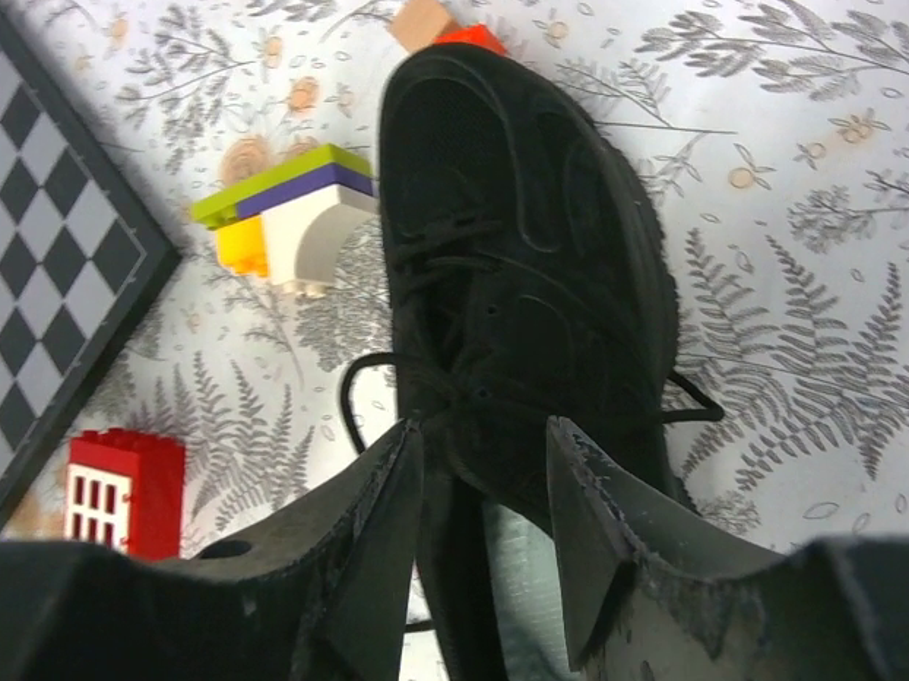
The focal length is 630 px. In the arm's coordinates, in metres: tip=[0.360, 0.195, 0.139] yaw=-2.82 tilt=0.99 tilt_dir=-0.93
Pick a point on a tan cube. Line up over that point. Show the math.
Tan cube: pixel (423, 21)
Spot straight below the gripper: (620, 404)
Offset right in the image ≈ -0.081 m
Offset up in the image ≈ 0.172 m
Image right, in the arm's axes = (cos(yaw), sin(yaw)) = (cos(-2.82), sin(-2.82)) = (-0.949, -0.316)
Image up, in the arm's axes = (-sin(yaw), cos(yaw)) = (0.316, -0.949)
Move = offset right × image right + offset up × image up = -0.081 × (-0.949, -0.316) + 0.172 × (0.316, -0.949) = (0.131, -0.138) m
Target = tip + move = (0.360, 0.195) + (0.131, -0.138) = (0.491, 0.057) m
Length of the move = √(0.131² + (-0.138)²) = 0.190 m
Lined up already (within 0.02 m)? 0.190 ≥ 0.02, so no
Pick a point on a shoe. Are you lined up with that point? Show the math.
Shoe: pixel (534, 307)
Spot straight below the gripper: (620, 404)
Offset right in the image ≈ -0.009 m
Offset up in the image ≈ 0.034 m
Image right, in the arm's axes = (cos(yaw), sin(yaw)) = (cos(-2.82), sin(-2.82)) = (-0.949, -0.316)
Image up, in the arm's axes = (-sin(yaw), cos(yaw)) = (0.316, -0.949)
Move = offset right × image right + offset up × image up = -0.009 × (-0.949, -0.316) + 0.034 × (0.316, -0.949) = (0.019, -0.029) m
Target = tip + move = (0.360, 0.195) + (0.019, -0.029) = (0.379, 0.166) m
Length of the move = √(0.019² + (-0.029)²) = 0.035 m
Lined up (within 0.02 m)? 0.035 ≥ 0.02, so no
